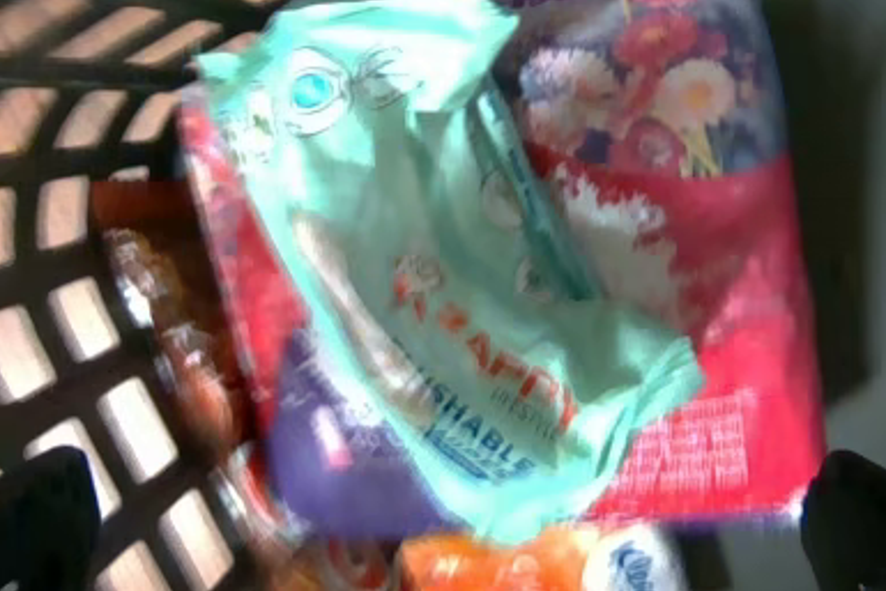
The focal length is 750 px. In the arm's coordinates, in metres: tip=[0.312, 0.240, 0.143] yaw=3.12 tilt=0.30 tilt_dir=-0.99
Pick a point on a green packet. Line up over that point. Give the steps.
Green packet: at (514, 373)
Where the gripper would land: (473, 388)
Error right in the picture: about 0.006 m
Error up in the picture: about 0.001 m
Picture right, in the arm's axes = (cos(yaw), sin(yaw)) = (cos(3.12), sin(3.12)) = (-1.000, 0.022)
Picture up, in the arm's axes = (-sin(yaw), cos(yaw)) = (-0.022, -1.000)
Move = error right * picture right + error up * picture up = 0.006 * (-1.000, 0.022) + 0.001 * (-0.022, -1.000) = (-0.006, -0.001) m
Target = tip + move = (0.312, 0.240) + (-0.006, -0.001) = (0.306, 0.239) m
Distance to move = sqrt((-0.006)^2 + (-0.001)^2) = 0.006 m
Lined up before the move (within 0.02 m)? 0.006 < 0.02, so yes
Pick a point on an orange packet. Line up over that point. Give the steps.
Orange packet: at (581, 585)
Where the gripper would land: (473, 388)
Error right in the picture: about 0.023 m
Error up in the picture: about -0.085 m
Picture right, in the arm's axes = (cos(yaw), sin(yaw)) = (cos(3.12), sin(3.12)) = (-1.000, 0.022)
Picture up, in the arm's axes = (-sin(yaw), cos(yaw)) = (-0.022, -1.000)
Move = error right * picture right + error up * picture up = 0.023 * (-1.000, 0.022) + (-0.085) * (-0.022, -1.000) = (-0.021, 0.086) m
Target = tip + move = (0.312, 0.240) + (-0.021, 0.086) = (0.291, 0.326) m
Distance to move = sqrt((-0.021)^2 + 0.086^2) = 0.089 m
Lined up before the move (within 0.02 m)? 0.089 >= 0.02, so no
